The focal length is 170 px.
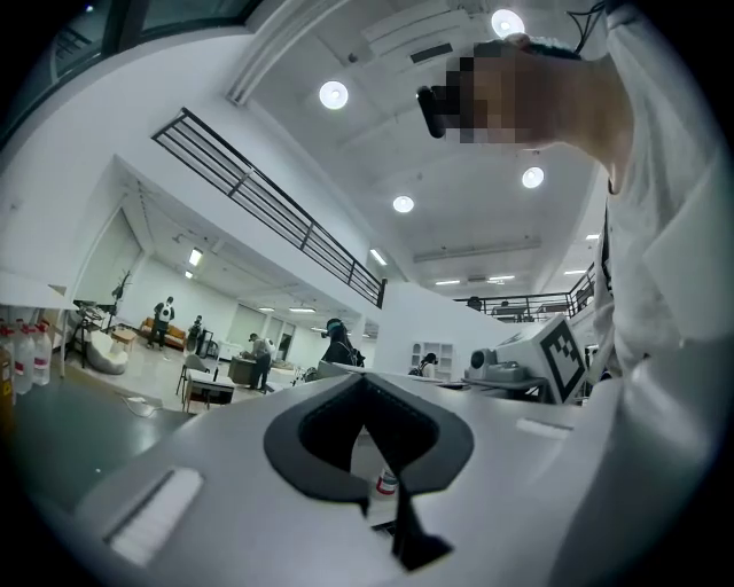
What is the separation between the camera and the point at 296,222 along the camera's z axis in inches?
125.77

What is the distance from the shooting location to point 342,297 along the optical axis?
12.957 feet

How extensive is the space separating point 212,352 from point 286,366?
9.505 feet

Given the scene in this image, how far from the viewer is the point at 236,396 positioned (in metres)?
3.028

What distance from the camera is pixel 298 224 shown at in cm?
324.6

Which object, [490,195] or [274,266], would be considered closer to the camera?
[274,266]

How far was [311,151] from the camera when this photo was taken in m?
3.276

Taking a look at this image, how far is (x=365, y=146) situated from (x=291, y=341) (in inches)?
275.44

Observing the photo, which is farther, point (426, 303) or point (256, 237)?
point (426, 303)

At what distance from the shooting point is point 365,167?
4.220 meters

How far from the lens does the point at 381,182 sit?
4580 mm

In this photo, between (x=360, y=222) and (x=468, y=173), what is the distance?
3.375 m

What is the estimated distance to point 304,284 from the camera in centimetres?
319.0

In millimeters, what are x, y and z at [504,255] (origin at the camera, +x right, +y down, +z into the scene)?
(5690, -1319, 5692)

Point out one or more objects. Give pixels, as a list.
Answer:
- red band [387,479]

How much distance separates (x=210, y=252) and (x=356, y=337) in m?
3.825

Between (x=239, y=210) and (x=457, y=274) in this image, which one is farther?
(x=457, y=274)

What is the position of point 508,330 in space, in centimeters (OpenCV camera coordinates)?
(342.2, 100.0, 324.6)
